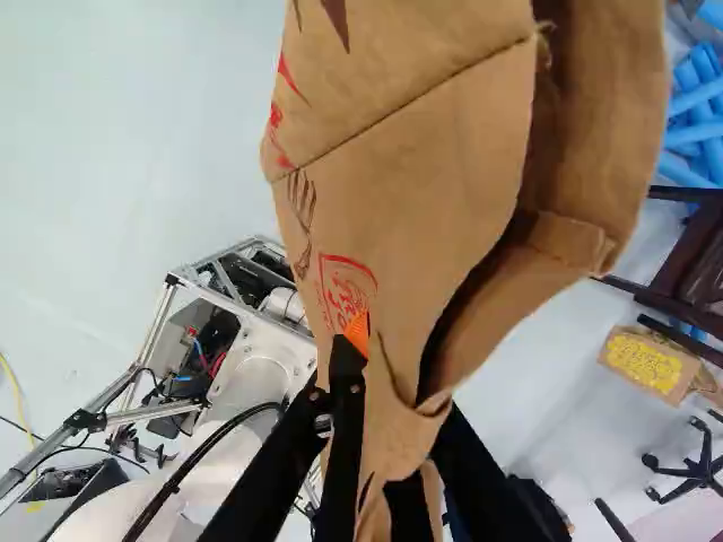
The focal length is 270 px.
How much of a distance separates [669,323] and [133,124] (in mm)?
2348

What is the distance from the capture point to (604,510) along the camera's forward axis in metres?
1.64

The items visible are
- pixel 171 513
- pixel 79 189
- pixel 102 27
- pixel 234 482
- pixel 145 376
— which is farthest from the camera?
pixel 79 189

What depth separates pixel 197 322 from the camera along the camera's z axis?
0.69 meters

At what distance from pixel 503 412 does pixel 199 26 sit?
205.5 cm

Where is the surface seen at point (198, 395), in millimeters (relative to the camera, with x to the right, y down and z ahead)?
(-422, 276, 651)

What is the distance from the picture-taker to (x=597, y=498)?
5.511 feet

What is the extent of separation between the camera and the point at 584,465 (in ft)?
5.16

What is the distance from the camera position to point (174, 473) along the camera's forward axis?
329 millimetres

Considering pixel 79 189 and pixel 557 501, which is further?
pixel 557 501

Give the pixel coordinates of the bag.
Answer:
[418,171]

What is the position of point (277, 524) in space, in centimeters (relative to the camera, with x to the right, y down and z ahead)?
(-3.4, 8.7, 9.5)

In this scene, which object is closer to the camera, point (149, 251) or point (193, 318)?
point (193, 318)

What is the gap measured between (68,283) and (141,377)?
886 mm

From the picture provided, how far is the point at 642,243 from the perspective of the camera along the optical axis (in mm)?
1140

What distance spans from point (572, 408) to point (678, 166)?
120.3cm

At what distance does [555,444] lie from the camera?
1.51m

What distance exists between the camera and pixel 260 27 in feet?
2.79
